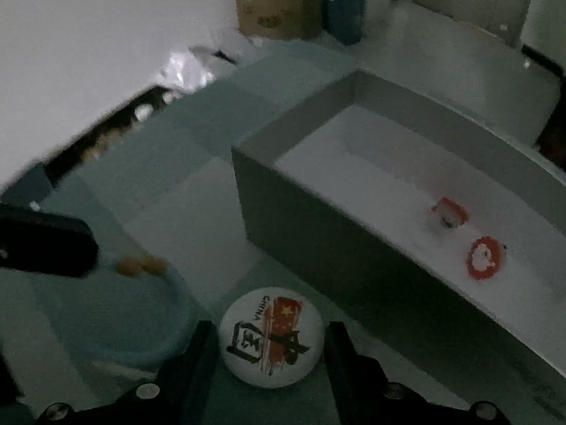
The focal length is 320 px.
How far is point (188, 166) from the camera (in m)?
0.194
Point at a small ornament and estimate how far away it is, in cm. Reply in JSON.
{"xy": [449, 212], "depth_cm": 15.0}
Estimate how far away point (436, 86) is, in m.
0.978
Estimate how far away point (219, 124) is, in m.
0.215
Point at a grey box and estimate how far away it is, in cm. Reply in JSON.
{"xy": [367, 261], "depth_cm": 10.3}
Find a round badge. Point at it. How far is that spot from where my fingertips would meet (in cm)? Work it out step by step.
Where the fingertips would meet: pixel (275, 335), depth ≈ 12.9 cm
Round badge: pixel (270, 337), depth ≈ 11.6 cm
Forward = object depth - fingertip depth = 11.6 - 12.9 = -1.3 cm
Right of the fingertips ≈ -0.2 cm
Down from the fingertips ≈ -0.3 cm
Total distance = √(forward² + right² + down²) = √((-1.3)² + (-0.2)² + (-0.3)²) = 1.3 cm
